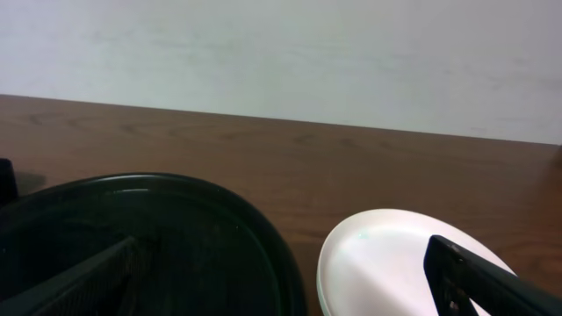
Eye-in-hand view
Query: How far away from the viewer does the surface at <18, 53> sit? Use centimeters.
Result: 59.0 cm.
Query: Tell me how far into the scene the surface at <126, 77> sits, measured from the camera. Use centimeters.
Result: 59.0 cm.
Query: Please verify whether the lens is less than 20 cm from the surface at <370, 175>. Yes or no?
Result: No.
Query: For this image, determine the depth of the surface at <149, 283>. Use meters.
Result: 0.264 m.
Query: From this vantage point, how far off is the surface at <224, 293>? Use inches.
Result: 10.3 in.
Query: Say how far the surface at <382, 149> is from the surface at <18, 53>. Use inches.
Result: 30.2 in.
